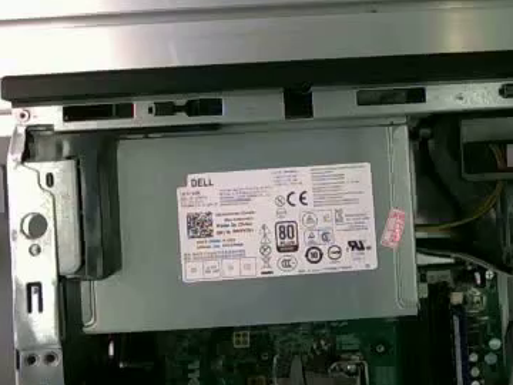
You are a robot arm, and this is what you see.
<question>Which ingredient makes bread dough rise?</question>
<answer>Yeast</answer>
<question>Before I go further, how long is the power supply at (255, 230)?</question>
<answer>11.2 centimetres</answer>
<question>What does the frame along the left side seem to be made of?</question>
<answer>It seems to be made of metal.</answer>
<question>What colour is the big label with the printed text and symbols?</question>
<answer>The big label is white.</answer>
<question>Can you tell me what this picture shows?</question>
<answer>It shows the inside of an opened computer, with a labelled Dell power supply fitted in a metal frame above a green circuit board.</answer>
